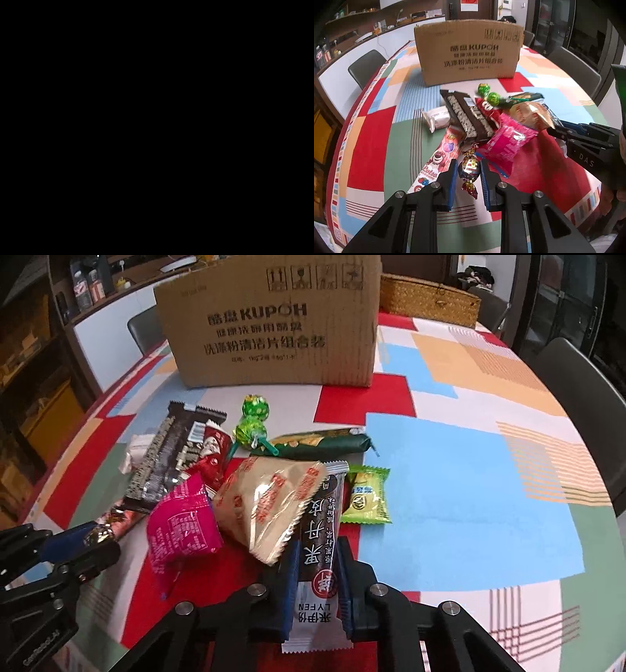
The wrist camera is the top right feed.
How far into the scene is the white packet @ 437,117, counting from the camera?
Looks like 17 centimetres.
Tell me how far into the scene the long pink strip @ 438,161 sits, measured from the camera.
15 centimetres.
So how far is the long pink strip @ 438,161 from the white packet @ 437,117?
They're about 6 centimetres apart.
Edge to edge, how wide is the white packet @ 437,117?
Somewhere near 4 centimetres.
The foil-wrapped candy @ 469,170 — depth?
Estimated at 11 centimetres.
